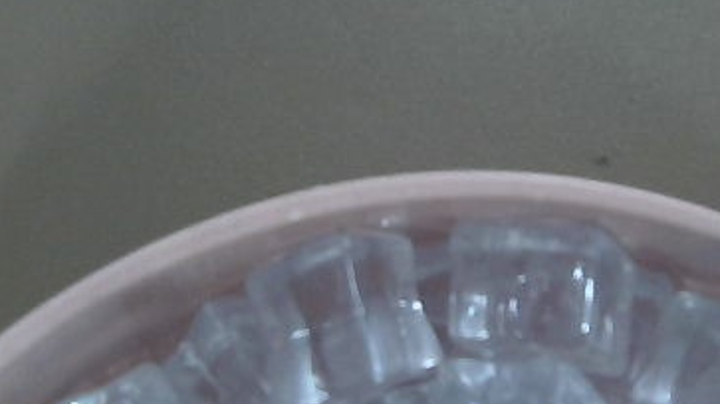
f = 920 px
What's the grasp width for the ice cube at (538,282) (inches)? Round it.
1 in
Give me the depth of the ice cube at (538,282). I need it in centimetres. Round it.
Estimated at 15 cm.
